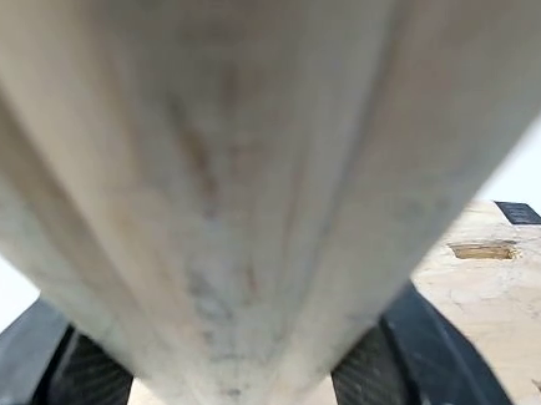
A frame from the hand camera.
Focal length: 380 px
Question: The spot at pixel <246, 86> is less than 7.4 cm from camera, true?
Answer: yes

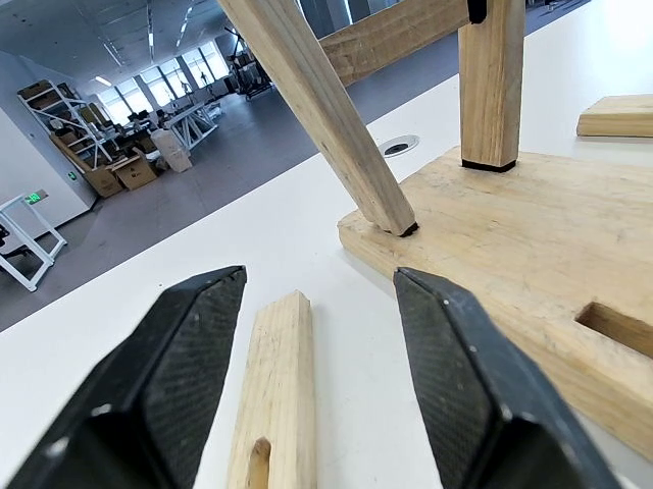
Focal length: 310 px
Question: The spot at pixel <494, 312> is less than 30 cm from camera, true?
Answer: yes

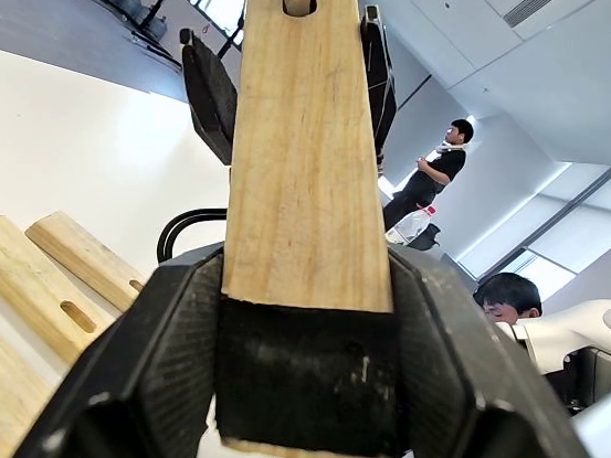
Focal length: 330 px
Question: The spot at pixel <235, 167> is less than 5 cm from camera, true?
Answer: no

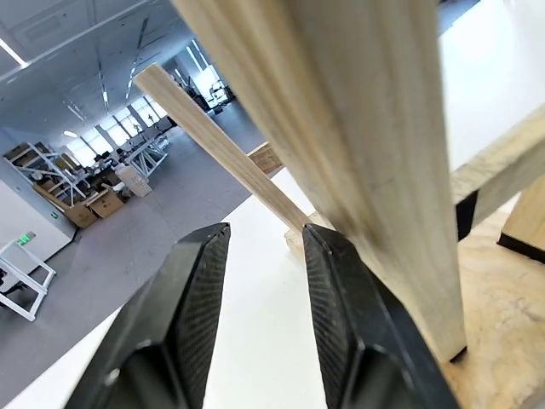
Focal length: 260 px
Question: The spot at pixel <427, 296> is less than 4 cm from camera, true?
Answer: no

